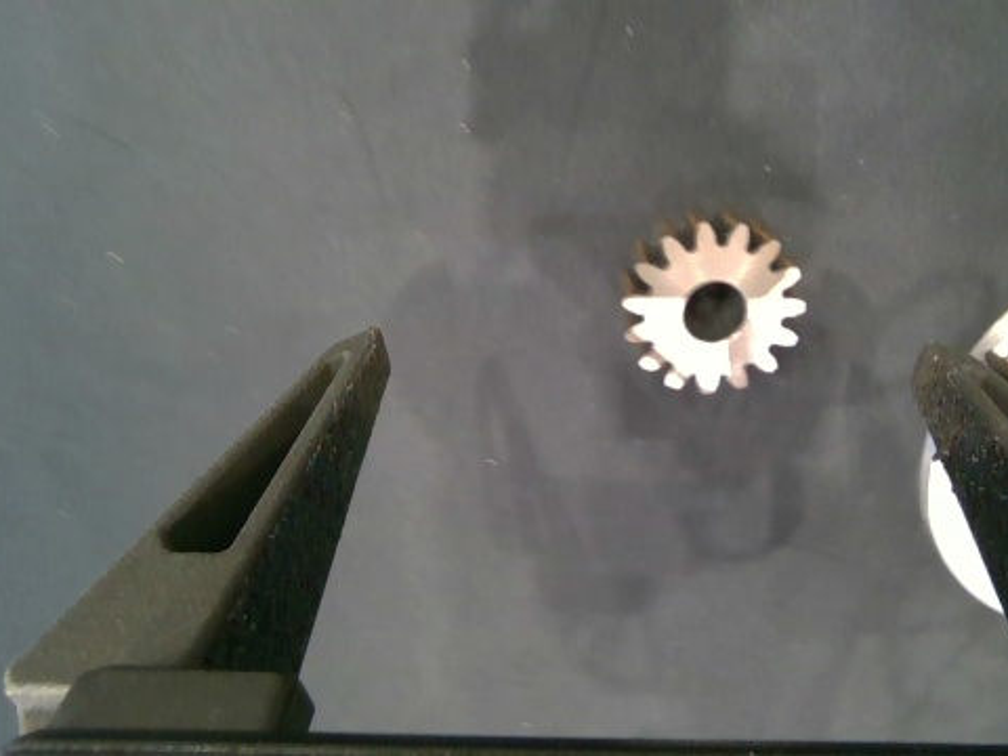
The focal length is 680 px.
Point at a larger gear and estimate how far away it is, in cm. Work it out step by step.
Position in the image: (708, 301)
Opposite edges: (698, 223), (726, 380)
Size in pixels = sqrt((726 - 698)^2 + (380 - 223)^2) = 159 px
Physical size: about 3.9 cm
Depth = focal length * physical size / size in pixels = 680 * 3.9 / 159 = 16.7 cm
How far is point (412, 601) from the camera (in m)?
0.229
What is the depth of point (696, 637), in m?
0.238
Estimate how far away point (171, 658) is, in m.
0.064
